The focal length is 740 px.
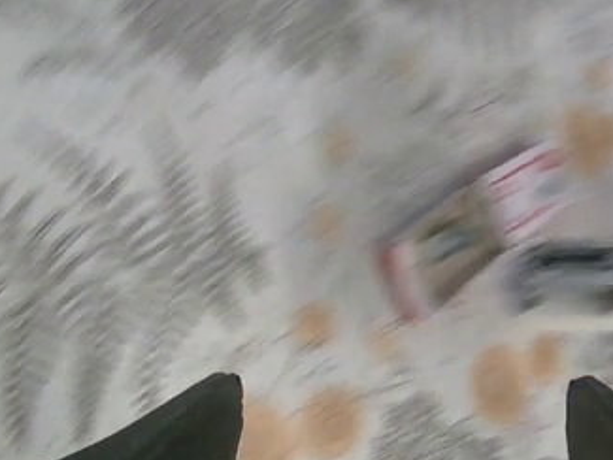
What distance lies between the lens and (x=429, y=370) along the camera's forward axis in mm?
321

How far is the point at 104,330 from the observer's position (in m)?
0.240

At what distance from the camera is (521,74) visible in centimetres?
40.3

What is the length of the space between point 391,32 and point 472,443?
194 mm

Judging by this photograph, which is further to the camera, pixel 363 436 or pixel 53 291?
pixel 363 436

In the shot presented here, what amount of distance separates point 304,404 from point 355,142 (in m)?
0.113

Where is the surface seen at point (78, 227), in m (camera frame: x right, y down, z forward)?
(-0.070, 0.000, 0.242)

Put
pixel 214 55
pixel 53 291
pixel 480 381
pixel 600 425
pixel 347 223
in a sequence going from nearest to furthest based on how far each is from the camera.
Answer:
pixel 600 425
pixel 53 291
pixel 214 55
pixel 347 223
pixel 480 381

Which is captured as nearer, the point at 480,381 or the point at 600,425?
the point at 600,425

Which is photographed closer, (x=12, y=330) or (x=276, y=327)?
(x=12, y=330)

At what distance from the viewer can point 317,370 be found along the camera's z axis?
11.26 inches

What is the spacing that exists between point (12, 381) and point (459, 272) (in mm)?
197

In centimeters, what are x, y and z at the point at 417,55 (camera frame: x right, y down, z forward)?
(5.3, -8.3, 35.3)

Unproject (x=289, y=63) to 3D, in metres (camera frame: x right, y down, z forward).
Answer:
(-0.006, -0.066, 0.305)

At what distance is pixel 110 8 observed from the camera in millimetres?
263

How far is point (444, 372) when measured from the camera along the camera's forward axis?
0.327 meters

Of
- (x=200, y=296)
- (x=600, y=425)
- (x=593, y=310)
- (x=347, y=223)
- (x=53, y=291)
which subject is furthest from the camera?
(x=347, y=223)

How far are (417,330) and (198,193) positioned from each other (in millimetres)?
116

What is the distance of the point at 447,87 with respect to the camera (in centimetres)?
36.2

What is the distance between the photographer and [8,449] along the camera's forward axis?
0.714 ft

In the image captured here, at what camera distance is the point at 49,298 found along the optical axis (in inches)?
9.16

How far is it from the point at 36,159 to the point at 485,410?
0.221 metres

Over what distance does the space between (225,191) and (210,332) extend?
0.171 ft
